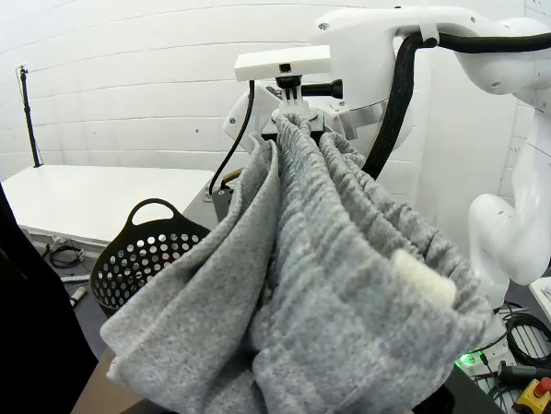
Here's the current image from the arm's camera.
sensor-to-point (30, 196) distance = 116.3 cm.
point (76, 279) distance to camera = 185.8 cm.
which nearer point (500, 296) vs point (199, 88) = Point (500, 296).
sensor-to-point (471, 371) distance = 65.4 cm.
point (493, 218) depth from viewpoint = 59.7 cm.
